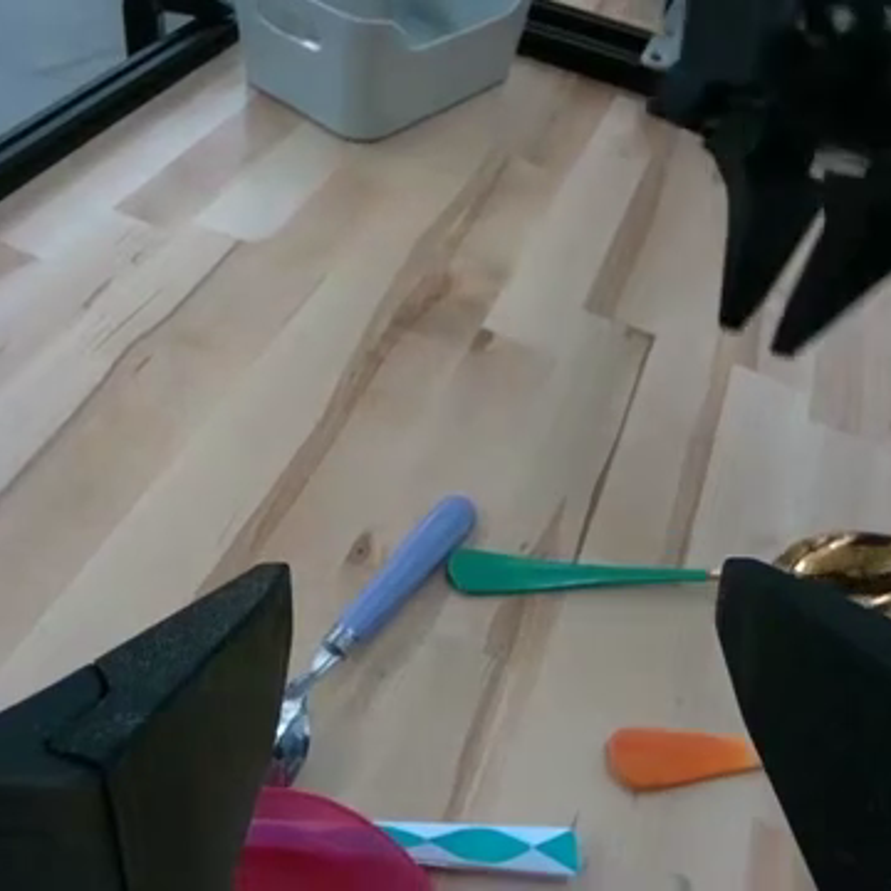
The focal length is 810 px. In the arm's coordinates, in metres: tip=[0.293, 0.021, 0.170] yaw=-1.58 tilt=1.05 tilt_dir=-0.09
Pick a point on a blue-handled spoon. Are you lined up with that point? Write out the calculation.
Blue-handled spoon: pixel (389, 575)
Where the gripper would land if lowered vertically: (399, 871)
Offset right in the image ≈ -0.005 m
Offset up in the image ≈ 0.109 m
Image right, in the arm's axes = (cos(yaw), sin(yaw)) = (cos(-1.58), sin(-1.58)) = (-0.009, -1.000)
Image up, in the arm's axes = (-sin(yaw), cos(yaw)) = (1.000, -0.009)
Move = offset right × image right + offset up × image up = -0.005 × (-0.009, -1.000) + 0.109 × (1.000, -0.009) = (0.109, 0.004) m
New position = tip + move = (0.293, 0.021) + (0.109, 0.004) = (0.402, 0.025) m
Length of the move = √(0.109² + 0.004²) = 0.109 m
Lined up (within 0.02 m)? 0.109 ≥ 0.02, so no
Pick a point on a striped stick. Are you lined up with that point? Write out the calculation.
Striped stick: pixel (478, 850)
Where the gripper would land if lowered vertically: (399, 871)
Offset right in the image ≈ 0.026 m
Offset up in the image ≈ 0.010 m
Image right, in the arm's axes = (cos(yaw), sin(yaw)) = (cos(-1.58), sin(-1.58)) = (-0.009, -1.000)
Image up, in the arm's axes = (-sin(yaw), cos(yaw)) = (1.000, -0.009)
Move = offset right × image right + offset up × image up = 0.026 × (-0.009, -1.000) + 0.010 × (1.000, -0.009) = (0.010, -0.026) m
New position = tip + move = (0.293, 0.021) + (0.010, -0.026) = (0.303, -0.005) m
Length of the move = √(0.010² + (-0.026)²) = 0.028 m
Lined up (within 0.02 m)? 0.028 ≥ 0.02, so no
